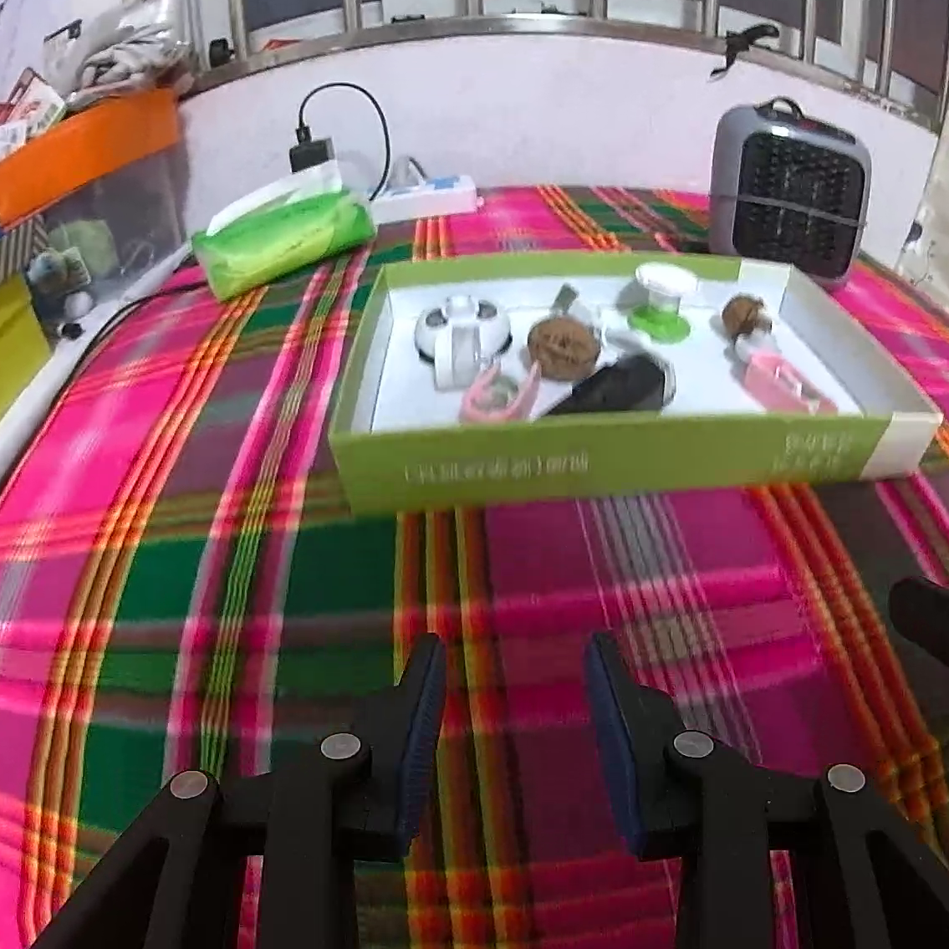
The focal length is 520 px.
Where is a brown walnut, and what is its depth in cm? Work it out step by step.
Position in the image: (563, 349)
Edge pixels: (527, 340), (598, 358)
Apparent span = sqrt((598 - 527)^2 + (358 - 340)^2) = 73 px
Actual span ≈ 3.1 cm
Distance from the camera = focal length * actual span / apparent span = 520 * 3.1 / 73 = 22.1 cm
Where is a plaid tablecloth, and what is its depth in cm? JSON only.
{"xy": [181, 617], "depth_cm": 14.8}
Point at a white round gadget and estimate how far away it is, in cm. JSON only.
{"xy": [461, 337], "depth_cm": 20.2}
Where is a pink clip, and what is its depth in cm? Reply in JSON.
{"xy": [502, 395], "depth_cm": 20.4}
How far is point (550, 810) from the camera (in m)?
0.11
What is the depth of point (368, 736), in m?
0.08
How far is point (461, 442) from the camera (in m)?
0.15
